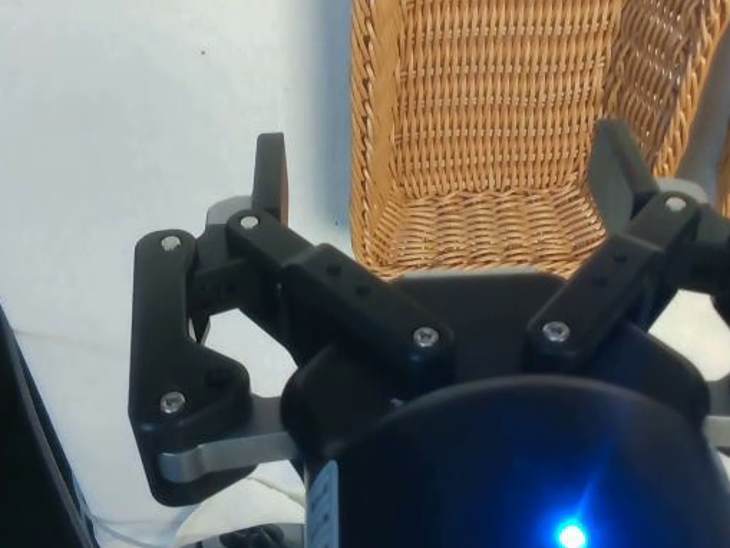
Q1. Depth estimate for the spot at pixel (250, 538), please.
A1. approx. 95.2 centimetres

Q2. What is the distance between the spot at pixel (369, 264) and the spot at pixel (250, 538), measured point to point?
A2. approx. 49.3 centimetres

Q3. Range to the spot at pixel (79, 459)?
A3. approx. 83.1 centimetres

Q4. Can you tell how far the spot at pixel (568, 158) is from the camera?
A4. approx. 59.7 centimetres

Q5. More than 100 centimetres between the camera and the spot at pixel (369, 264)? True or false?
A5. false

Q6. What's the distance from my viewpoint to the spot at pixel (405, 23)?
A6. approx. 51.1 centimetres

